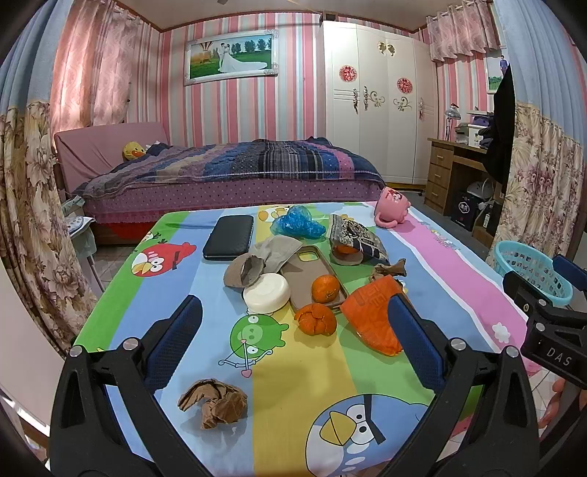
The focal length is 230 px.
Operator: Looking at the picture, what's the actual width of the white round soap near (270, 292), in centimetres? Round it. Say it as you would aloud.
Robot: six centimetres
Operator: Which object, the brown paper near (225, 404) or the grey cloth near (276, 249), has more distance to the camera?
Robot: the grey cloth
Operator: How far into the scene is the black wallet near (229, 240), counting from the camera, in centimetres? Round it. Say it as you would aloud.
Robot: forty-one centimetres
